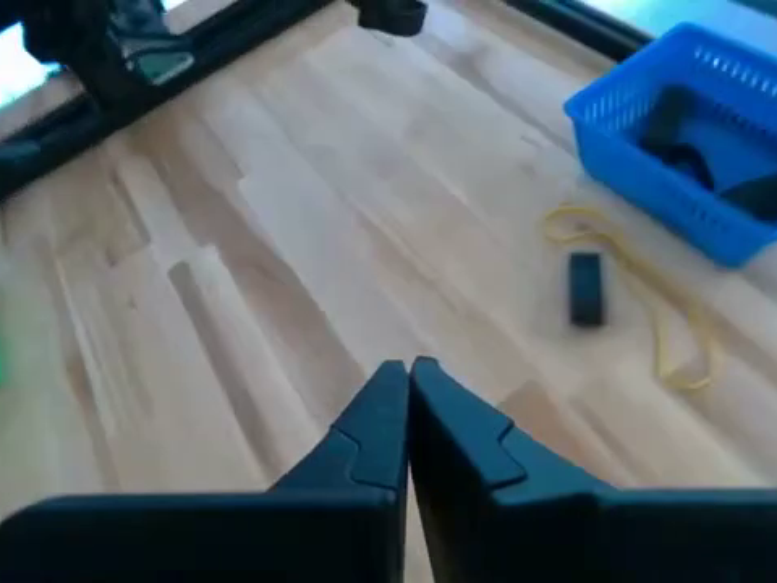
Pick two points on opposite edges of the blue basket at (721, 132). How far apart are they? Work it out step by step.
Real size ≈ 11.7 cm
Edge pixels: (662, 218), (773, 58)
Apparent size = √((773 − 662)² + (218 − 58)²) = 195 px
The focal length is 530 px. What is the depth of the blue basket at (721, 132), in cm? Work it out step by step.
Depth = focal length × real size ÷ apparent size = 530 × 11.7 ÷ 195 = 31.8 cm
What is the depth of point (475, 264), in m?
0.368
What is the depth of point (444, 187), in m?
0.411
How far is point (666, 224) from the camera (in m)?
0.342
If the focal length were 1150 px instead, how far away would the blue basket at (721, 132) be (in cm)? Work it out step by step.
Depth = focal length × real size ÷ apparent size = 1150 × 11.7 ÷ 195 = 69.0 cm
